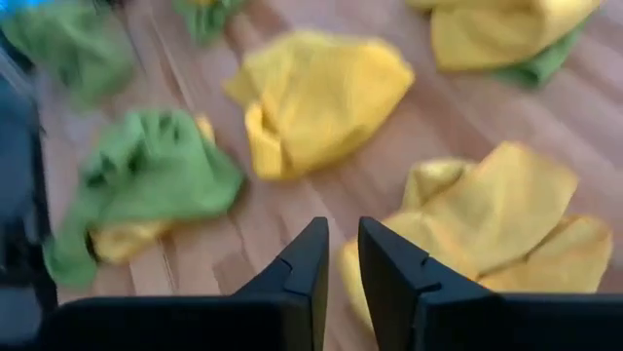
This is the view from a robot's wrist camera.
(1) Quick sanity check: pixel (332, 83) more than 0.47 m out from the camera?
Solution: nope
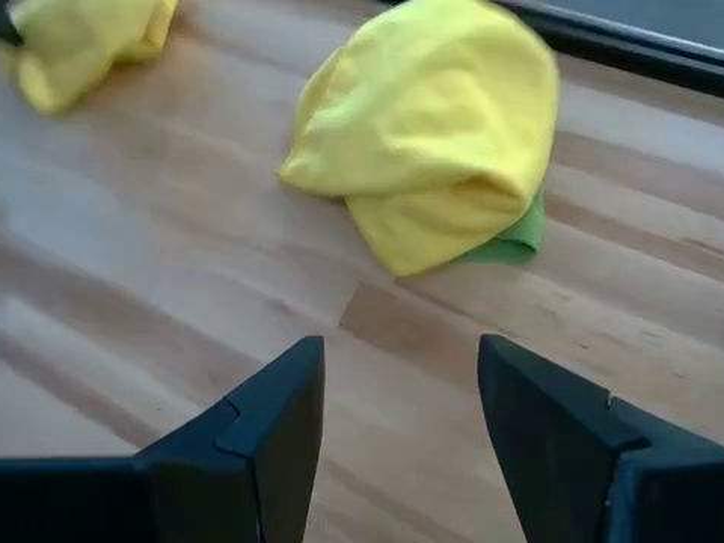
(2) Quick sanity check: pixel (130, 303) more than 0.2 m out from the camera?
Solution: yep
